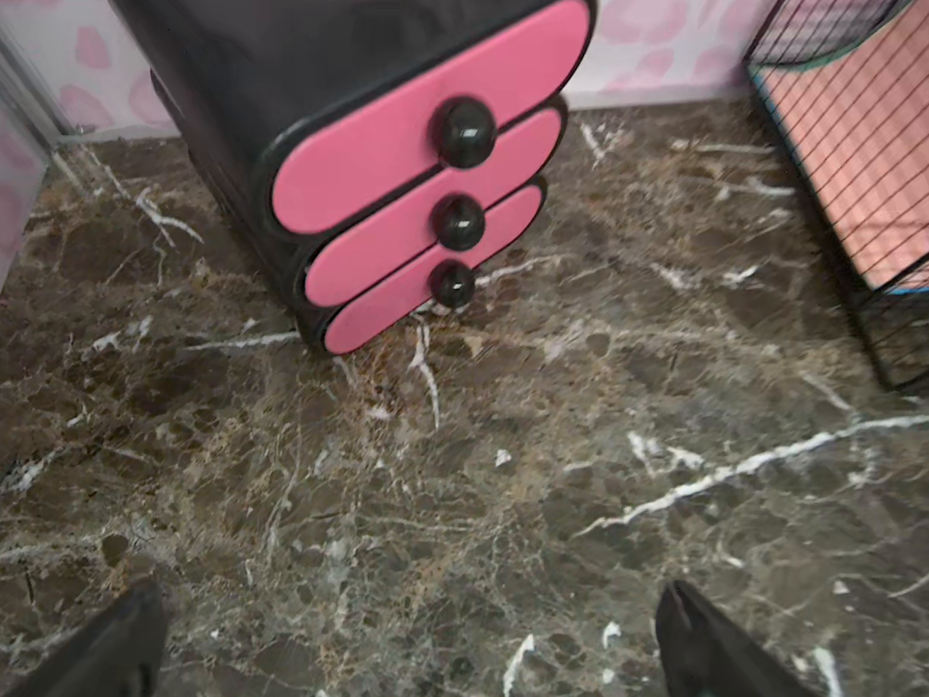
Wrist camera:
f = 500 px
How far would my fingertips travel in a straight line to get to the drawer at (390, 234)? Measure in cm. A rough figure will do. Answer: About 20 cm.
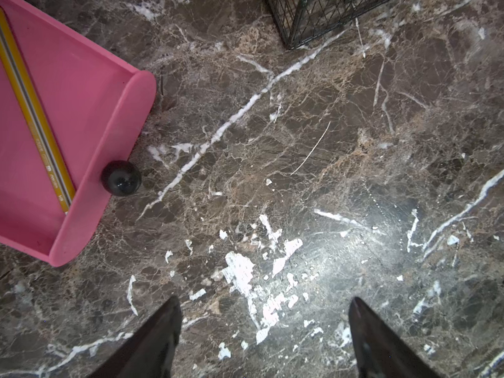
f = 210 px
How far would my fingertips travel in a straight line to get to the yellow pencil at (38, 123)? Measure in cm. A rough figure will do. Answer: About 25 cm.
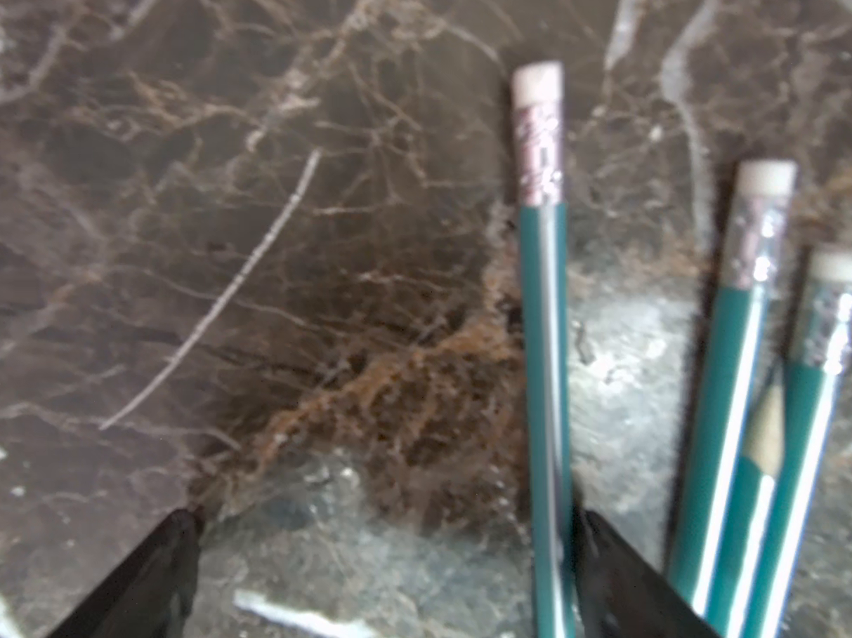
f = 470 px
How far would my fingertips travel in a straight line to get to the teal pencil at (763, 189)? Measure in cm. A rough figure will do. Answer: About 9 cm.
